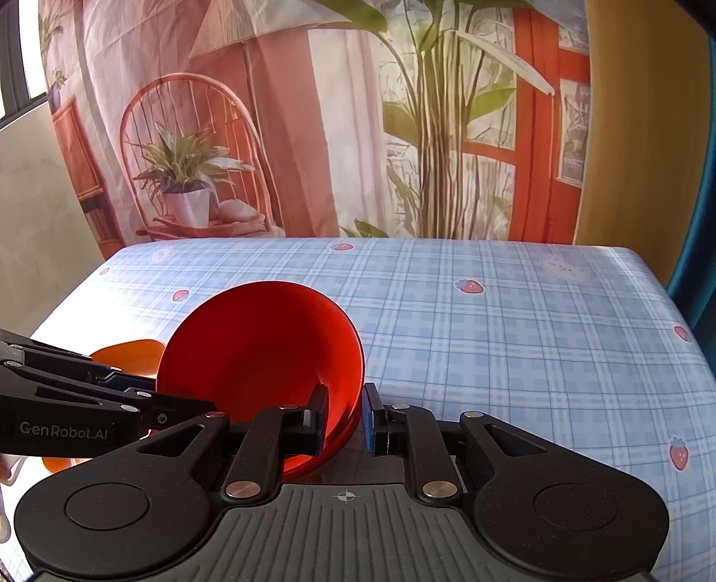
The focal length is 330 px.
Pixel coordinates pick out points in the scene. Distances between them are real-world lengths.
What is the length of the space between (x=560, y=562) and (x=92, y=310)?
0.585 metres

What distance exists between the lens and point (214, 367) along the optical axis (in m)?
0.190

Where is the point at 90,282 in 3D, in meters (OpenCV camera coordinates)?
(-0.486, -0.060, 0.505)

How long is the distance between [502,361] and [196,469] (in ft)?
0.860

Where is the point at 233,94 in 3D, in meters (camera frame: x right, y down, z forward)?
(-0.186, -0.366, 0.452)

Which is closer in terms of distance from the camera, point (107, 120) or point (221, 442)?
point (221, 442)

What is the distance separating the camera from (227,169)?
558mm

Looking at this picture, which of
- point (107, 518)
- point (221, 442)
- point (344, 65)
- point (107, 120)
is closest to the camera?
point (107, 518)

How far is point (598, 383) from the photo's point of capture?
0.733 feet

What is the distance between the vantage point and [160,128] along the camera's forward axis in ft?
1.739

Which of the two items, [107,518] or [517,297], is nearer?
[107,518]

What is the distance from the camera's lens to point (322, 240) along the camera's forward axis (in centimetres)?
49.0

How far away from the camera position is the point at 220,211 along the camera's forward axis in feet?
2.057

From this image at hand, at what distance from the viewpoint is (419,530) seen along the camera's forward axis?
0.151ft

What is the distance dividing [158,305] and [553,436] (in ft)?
1.516

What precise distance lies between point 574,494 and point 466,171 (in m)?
0.472

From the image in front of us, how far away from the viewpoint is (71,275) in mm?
940

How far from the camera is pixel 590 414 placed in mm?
205

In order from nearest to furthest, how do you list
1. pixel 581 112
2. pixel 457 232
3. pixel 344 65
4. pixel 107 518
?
pixel 107 518 → pixel 581 112 → pixel 344 65 → pixel 457 232

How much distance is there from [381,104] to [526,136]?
209 millimetres

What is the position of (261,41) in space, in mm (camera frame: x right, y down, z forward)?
(-128, -417, 378)

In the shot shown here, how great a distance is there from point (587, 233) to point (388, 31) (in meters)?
0.407

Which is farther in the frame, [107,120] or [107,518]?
[107,120]
